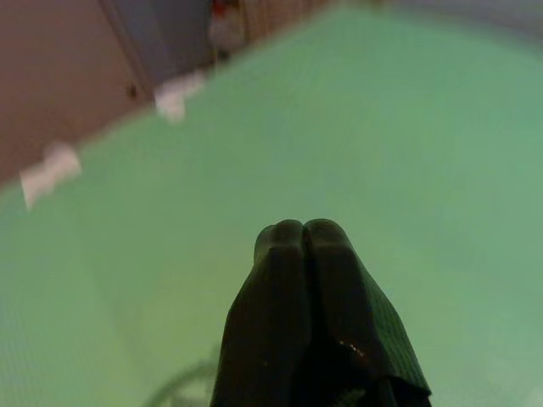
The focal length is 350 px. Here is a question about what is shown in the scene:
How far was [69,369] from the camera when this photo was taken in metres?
0.16

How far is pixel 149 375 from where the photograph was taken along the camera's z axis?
0.16 m

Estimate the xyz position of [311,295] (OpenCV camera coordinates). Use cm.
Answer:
(0.6, 1.5, 5.7)

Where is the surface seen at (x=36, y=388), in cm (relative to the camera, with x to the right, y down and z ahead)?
(-11.1, 8.7, 16.0)

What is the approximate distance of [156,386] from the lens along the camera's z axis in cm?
15.4

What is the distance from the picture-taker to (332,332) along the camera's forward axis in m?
0.05

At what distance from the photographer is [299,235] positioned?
8.0 centimetres

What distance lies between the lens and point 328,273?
55 mm

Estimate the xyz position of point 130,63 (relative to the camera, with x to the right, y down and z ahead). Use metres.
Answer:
(-0.337, -0.326, 0.805)

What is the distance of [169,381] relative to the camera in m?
0.15

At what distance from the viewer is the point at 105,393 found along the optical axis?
0.507 feet

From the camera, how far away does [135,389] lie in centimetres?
15.4
